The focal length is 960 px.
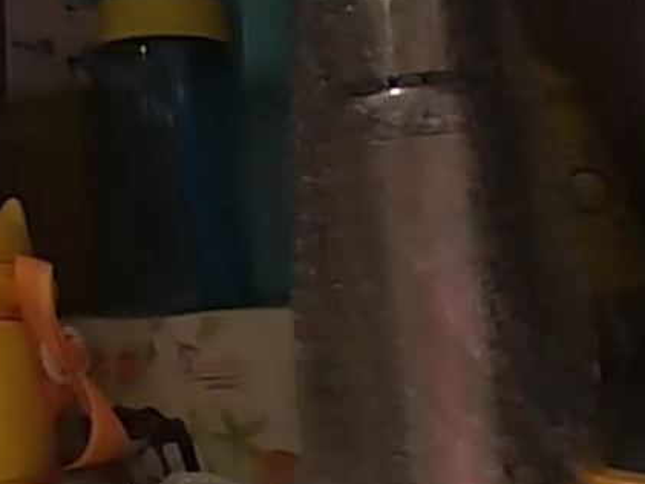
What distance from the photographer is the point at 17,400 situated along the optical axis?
417 mm

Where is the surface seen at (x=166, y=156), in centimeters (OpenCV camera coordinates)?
(-7.2, -4.0, 45.4)

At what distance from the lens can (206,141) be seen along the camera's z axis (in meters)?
0.458

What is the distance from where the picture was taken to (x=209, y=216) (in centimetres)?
45.5

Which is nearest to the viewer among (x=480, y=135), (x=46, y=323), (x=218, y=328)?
(x=480, y=135)

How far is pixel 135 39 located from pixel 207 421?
17.9cm

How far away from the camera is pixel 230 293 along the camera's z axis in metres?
0.453

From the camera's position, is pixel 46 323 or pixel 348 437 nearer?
pixel 348 437

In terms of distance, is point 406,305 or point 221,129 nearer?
point 406,305

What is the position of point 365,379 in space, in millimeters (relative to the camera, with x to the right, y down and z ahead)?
(15, 47, 329)

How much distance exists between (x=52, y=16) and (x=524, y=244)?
34.8 cm

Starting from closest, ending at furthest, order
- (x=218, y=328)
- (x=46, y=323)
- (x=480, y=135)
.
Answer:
(x=480, y=135)
(x=46, y=323)
(x=218, y=328)

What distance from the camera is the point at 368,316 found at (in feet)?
1.074

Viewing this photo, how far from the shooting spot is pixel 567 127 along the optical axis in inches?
12.72

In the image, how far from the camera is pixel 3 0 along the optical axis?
1.847 feet

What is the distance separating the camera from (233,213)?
1.518 feet

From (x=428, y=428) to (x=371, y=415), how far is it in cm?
2.2

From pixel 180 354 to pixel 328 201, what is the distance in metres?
0.138

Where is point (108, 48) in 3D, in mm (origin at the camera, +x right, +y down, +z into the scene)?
(-99, -90, 453)

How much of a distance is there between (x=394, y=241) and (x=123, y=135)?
178mm

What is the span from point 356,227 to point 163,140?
0.157 metres

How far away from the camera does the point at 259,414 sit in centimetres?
41.6

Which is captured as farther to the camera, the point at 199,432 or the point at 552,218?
the point at 199,432
